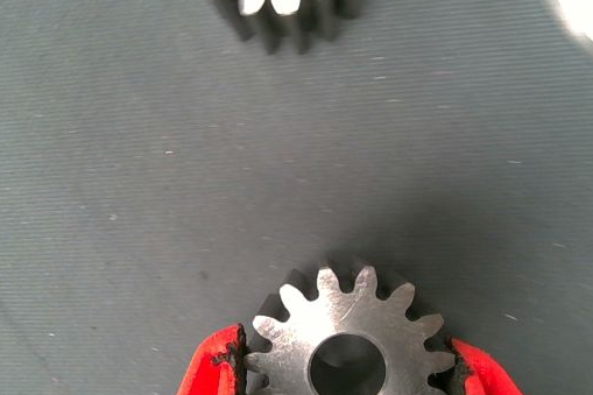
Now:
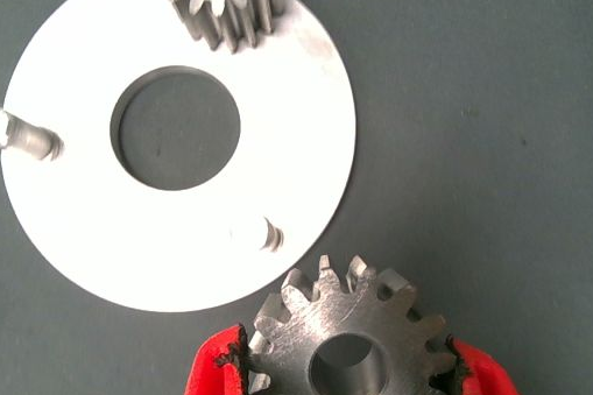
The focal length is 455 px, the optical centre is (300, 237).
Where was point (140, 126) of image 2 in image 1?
out of view
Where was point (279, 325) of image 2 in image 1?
moved
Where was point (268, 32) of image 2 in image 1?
out of view
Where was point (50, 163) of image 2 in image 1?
out of view
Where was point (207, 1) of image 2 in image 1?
out of view
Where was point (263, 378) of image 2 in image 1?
on the gripper
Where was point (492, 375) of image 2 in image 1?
on the gripper
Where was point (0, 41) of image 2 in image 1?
out of view
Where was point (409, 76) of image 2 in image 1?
out of view
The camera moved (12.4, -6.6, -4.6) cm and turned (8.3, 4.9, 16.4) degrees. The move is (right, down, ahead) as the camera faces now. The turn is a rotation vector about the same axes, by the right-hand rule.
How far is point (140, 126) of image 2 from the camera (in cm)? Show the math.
Same point in image 1: out of view, so can't triangulate
Estimated depth ≈ 17.4 cm
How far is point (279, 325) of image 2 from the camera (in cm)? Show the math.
Same point in image 1: it moved, so can't triangulate
Estimated depth ≈ 8.5 cm
